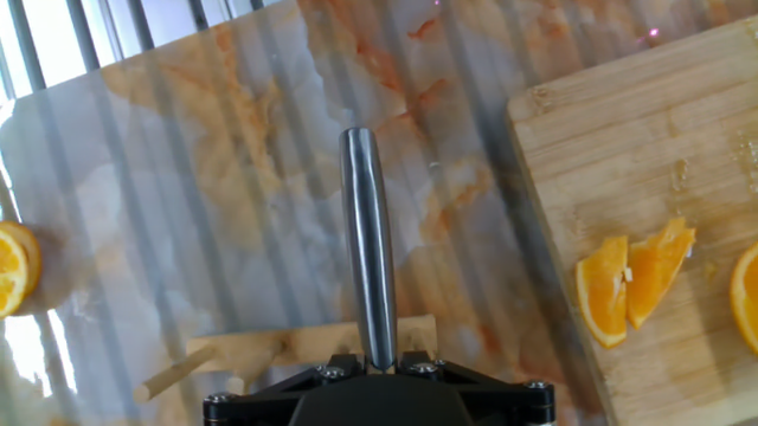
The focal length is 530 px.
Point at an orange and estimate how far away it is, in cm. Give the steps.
Pixel: (659, 253)
Edges: (626, 310), (677, 217)
Size in the image = √((677 - 626)² + (310 - 217)²) = 106 px
Physical size ≈ 6.1 cm
Depth = focal length · physical size / size in the image = 530 · 6.1 / 106 = 30.5 cm
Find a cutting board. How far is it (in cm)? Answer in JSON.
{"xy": [637, 129], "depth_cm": 34.1}
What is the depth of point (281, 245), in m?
0.363
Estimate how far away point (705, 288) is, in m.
0.334
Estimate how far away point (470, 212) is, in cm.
36.0
